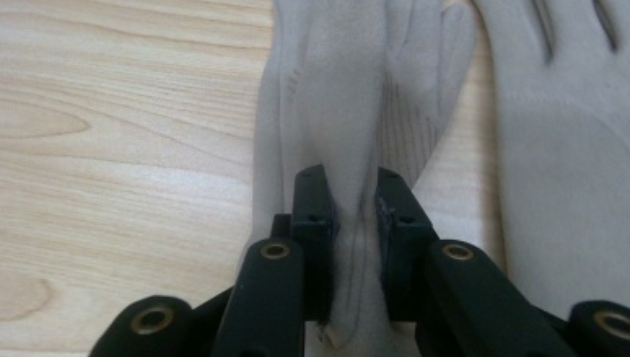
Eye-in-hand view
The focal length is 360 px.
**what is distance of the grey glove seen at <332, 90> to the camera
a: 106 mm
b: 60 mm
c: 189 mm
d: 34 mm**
a

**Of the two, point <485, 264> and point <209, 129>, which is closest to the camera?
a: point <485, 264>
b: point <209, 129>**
a

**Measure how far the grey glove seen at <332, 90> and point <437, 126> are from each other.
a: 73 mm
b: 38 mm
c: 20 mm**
b

